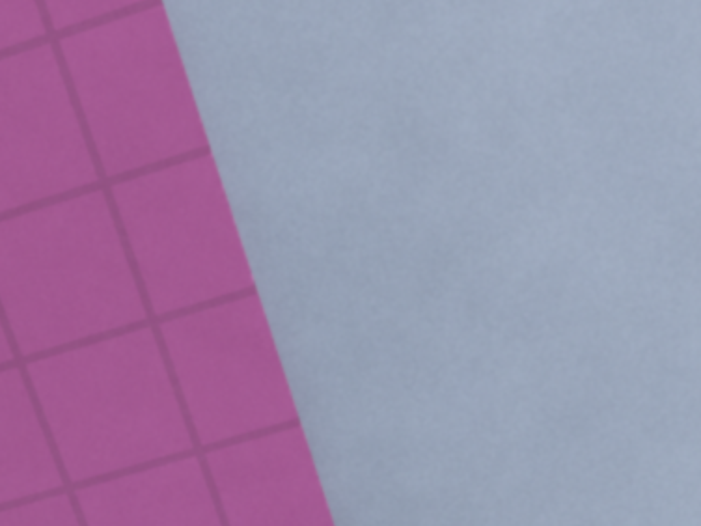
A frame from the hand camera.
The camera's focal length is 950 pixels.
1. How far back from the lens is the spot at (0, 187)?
125 mm from the camera.
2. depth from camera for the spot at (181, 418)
Its depth is about 133 mm.
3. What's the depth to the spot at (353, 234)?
It's 131 mm away.
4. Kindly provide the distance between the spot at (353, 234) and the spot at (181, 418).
I'd say 36 mm.
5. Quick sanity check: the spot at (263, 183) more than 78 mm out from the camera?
yes
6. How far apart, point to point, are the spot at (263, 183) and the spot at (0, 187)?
That's roughly 36 mm.
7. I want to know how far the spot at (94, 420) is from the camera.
Around 132 mm.
